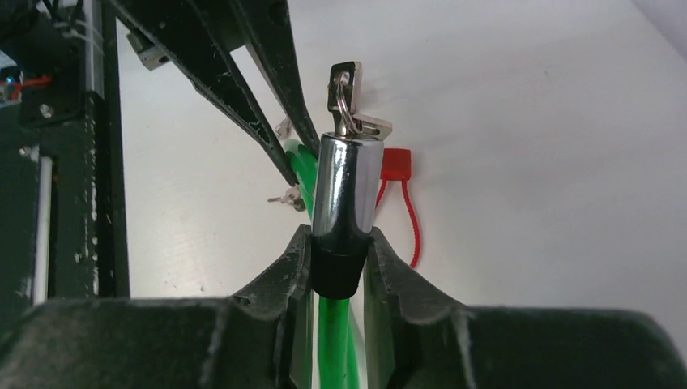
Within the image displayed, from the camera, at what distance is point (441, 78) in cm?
43.9

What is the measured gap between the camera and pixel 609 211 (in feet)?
1.193

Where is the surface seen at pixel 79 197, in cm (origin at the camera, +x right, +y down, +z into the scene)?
(-29.3, 0.3, 38.0)

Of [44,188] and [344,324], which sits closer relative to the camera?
[344,324]

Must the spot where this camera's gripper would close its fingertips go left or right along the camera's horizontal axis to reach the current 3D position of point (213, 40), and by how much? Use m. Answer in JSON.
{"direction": "left", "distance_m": 0.047}

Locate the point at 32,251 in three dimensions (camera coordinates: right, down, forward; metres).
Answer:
(-0.320, 0.058, 0.353)

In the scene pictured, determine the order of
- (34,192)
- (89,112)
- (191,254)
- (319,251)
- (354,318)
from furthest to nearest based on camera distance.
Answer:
(89,112) → (34,192) → (191,254) → (354,318) → (319,251)

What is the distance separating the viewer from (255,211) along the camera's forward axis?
371 millimetres

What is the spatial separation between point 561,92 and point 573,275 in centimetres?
22.7

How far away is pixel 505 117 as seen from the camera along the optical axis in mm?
413

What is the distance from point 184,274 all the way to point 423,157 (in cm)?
28.0

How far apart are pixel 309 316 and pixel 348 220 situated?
0.033 meters

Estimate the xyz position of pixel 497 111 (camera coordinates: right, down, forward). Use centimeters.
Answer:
(18.2, -10.0, 41.7)

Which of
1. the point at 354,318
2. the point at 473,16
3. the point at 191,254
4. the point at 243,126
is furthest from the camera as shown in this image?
the point at 473,16

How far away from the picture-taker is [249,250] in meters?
0.354

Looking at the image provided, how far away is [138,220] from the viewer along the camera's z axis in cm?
37.1

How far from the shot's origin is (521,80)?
0.436 m

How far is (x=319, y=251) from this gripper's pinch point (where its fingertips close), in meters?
0.030

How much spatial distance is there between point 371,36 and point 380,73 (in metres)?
0.064

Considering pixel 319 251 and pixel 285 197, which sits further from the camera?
pixel 285 197

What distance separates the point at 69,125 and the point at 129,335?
507 mm

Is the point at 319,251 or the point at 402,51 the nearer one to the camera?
the point at 319,251

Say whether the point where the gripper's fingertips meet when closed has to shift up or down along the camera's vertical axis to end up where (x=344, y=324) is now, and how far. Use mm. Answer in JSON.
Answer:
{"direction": "down", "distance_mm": 33}

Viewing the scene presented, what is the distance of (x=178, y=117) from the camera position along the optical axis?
42.4 centimetres

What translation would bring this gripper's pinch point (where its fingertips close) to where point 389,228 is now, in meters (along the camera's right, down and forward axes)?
(0.046, 0.018, 0.211)

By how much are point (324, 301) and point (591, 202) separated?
0.362m

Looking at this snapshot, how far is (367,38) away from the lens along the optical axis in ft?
1.537
